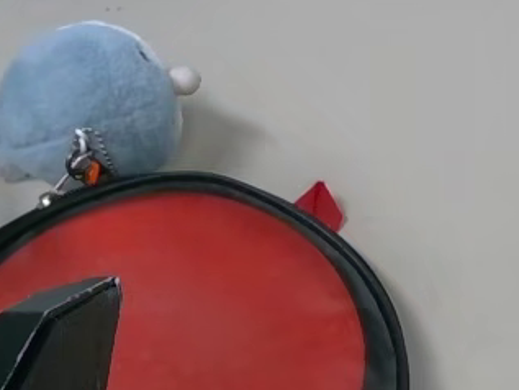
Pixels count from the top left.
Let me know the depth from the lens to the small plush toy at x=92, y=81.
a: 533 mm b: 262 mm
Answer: b: 262 mm
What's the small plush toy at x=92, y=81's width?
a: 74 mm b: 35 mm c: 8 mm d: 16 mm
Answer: a: 74 mm
